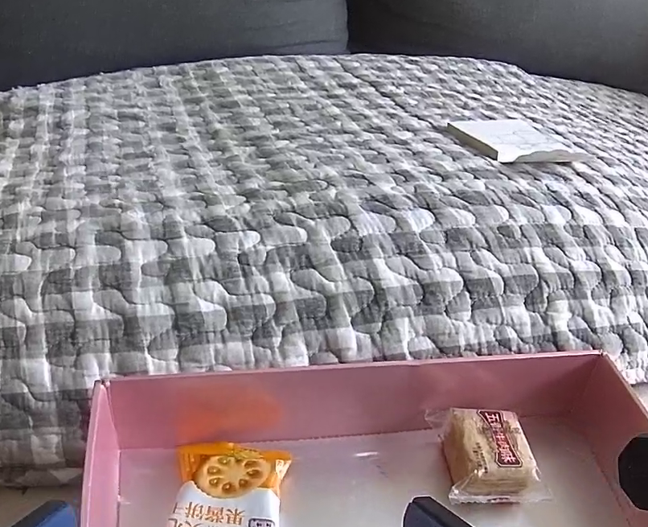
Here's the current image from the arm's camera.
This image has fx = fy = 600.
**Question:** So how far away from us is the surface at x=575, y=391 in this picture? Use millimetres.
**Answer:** Approximately 298 millimetres.

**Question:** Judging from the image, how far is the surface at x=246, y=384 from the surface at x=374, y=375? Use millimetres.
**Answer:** Approximately 57 millimetres.

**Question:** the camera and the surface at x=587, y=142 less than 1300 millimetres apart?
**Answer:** Yes.

